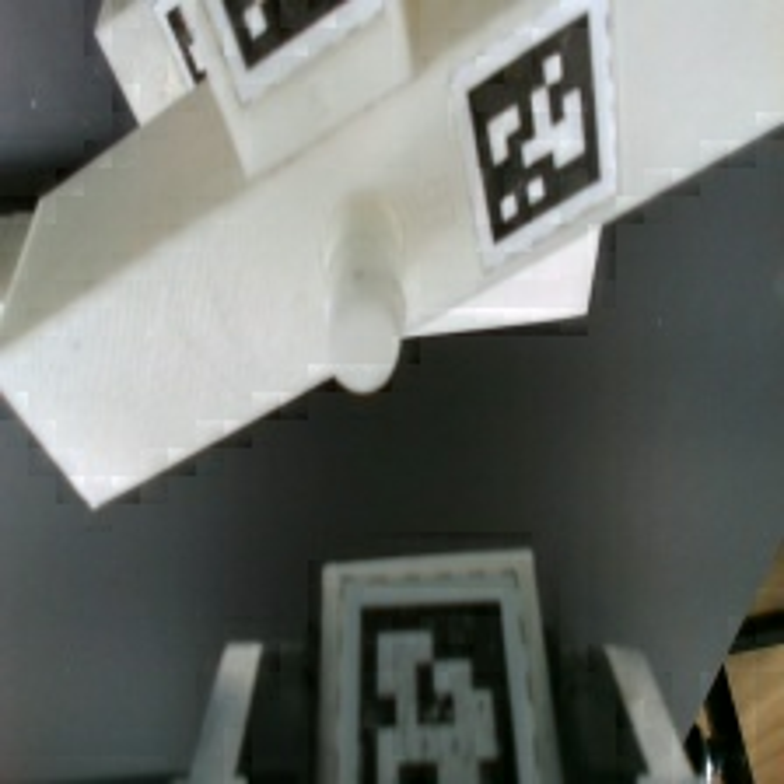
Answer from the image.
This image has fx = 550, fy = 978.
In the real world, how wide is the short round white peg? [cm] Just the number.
1.1
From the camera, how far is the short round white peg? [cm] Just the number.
8.9
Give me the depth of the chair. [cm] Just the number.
10.2
